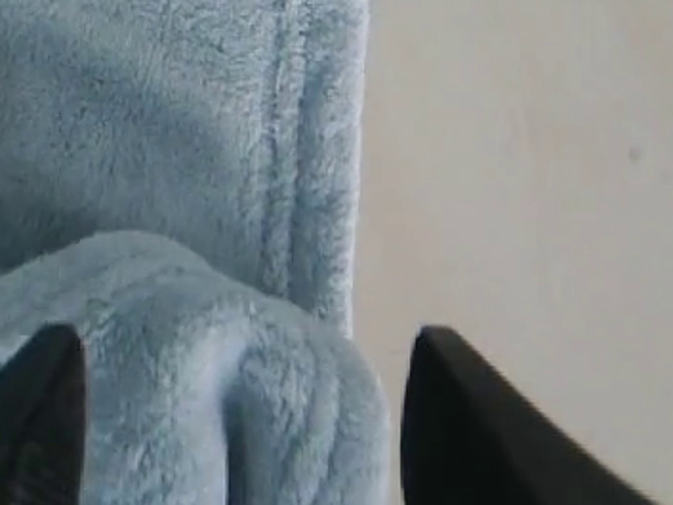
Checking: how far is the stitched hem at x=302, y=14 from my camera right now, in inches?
Approximately 9.5in.
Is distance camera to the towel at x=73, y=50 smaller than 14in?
Yes.
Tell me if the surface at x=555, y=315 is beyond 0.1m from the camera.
Yes.
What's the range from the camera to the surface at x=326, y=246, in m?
I'd estimate 0.250m.
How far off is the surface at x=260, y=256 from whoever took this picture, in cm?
Around 24.5cm.
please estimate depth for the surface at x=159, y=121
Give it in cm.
Roughly 23.1cm from the viewpoint.
